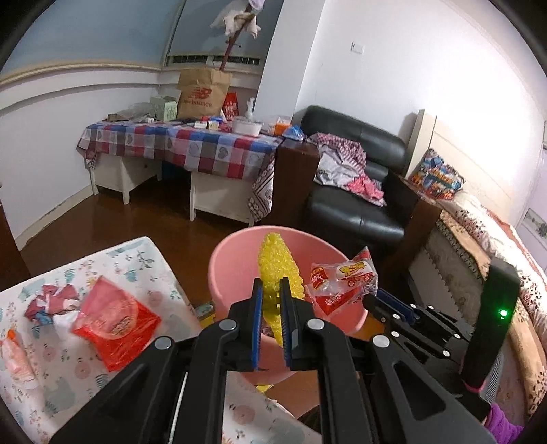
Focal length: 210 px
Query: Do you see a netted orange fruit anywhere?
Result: No.
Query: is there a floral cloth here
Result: Yes.
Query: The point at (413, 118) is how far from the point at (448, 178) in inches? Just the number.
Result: 21.4
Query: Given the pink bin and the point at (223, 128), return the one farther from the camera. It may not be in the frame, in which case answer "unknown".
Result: point at (223, 128)
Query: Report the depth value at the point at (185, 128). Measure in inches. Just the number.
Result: 35.4
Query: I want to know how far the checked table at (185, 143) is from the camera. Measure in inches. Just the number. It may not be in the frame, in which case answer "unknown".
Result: 35.0
